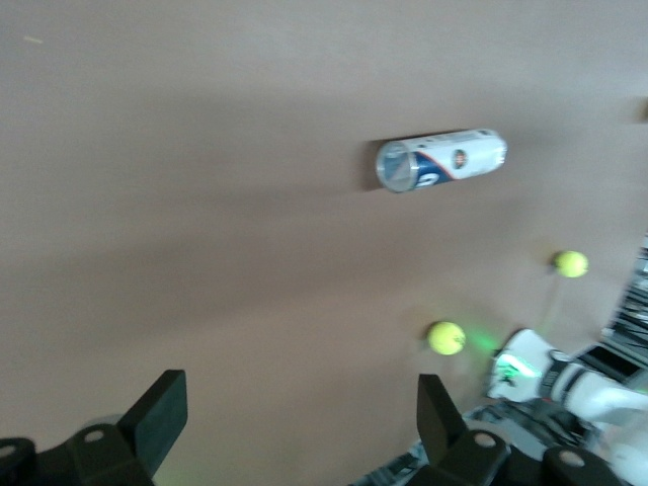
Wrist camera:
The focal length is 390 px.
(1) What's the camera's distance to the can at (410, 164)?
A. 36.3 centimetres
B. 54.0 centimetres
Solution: B
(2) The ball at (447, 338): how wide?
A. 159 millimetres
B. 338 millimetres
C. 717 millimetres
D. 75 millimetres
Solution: D
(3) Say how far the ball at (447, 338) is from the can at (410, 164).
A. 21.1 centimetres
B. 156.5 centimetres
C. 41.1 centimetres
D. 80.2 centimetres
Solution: C
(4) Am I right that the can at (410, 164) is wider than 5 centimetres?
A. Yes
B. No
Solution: A
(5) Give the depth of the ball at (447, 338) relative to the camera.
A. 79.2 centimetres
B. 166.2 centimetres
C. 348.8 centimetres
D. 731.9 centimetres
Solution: A
